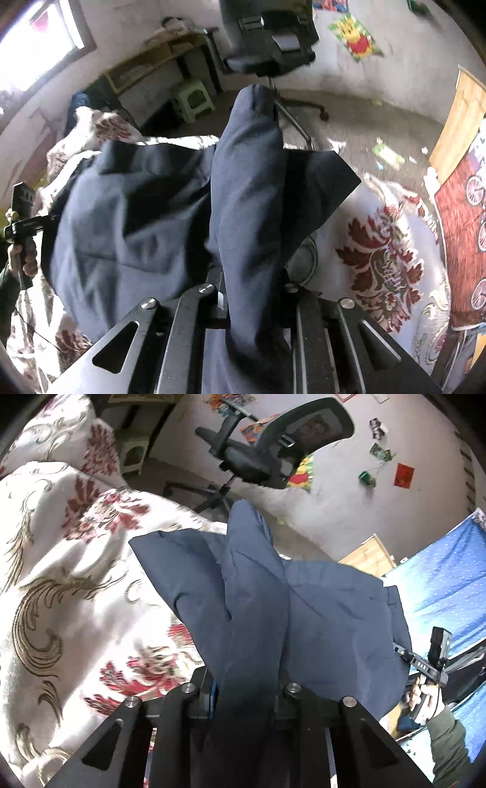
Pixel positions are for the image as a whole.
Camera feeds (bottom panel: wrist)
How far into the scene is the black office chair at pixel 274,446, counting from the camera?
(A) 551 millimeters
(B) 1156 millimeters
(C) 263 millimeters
(A)
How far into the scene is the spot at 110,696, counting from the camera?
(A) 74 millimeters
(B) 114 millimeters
(B)
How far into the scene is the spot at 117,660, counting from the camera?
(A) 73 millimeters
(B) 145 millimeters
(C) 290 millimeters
(B)
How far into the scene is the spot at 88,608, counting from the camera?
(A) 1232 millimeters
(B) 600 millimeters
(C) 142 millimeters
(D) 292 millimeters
(C)
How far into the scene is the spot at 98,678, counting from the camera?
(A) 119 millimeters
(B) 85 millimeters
(A)
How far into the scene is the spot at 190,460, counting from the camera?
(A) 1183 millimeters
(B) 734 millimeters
(A)
